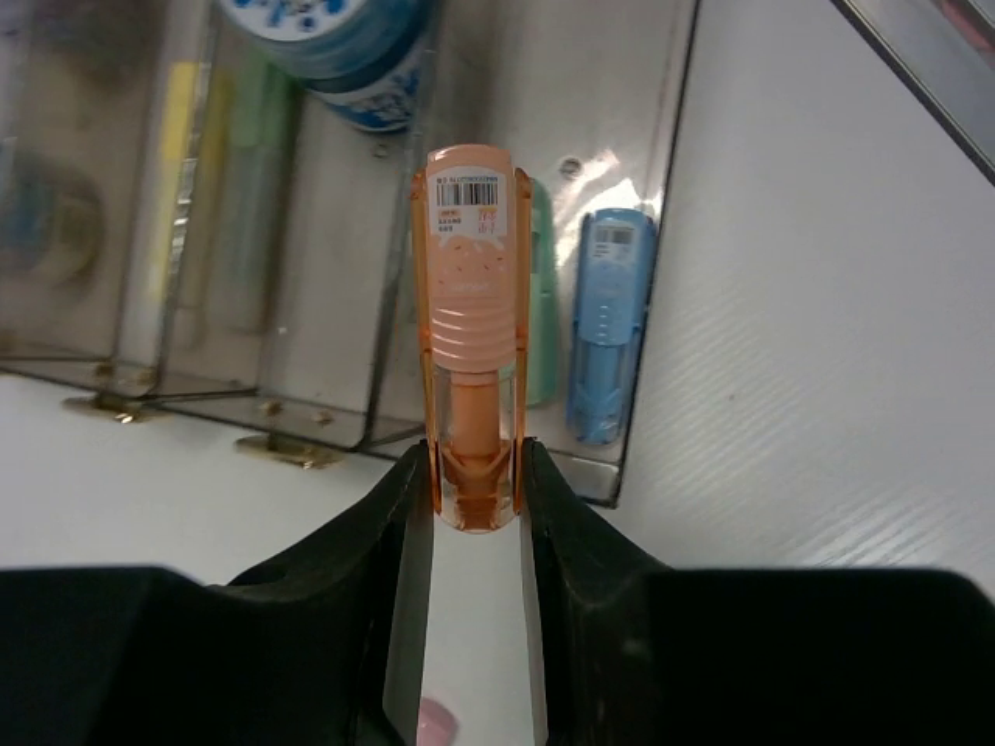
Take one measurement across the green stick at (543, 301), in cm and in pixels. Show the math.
Physical size ≈ 8.3 cm
Endpoints: (541, 403), (547, 192)
Size in the image = √((547 − 541)² + (403 − 192)²) = 211 px
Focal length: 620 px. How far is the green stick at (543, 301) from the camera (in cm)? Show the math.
Depth = focal length × physical size ÷ size in the image = 620 × 8.3 ÷ 211 = 24.4 cm
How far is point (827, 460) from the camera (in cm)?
22.0
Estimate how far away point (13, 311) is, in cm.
27.2
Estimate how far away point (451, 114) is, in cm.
21.2
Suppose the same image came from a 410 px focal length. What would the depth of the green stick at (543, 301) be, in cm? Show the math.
Depth = focal length × physical size ÷ size in the image = 410 × 8.3 ÷ 211 = 16.1 cm
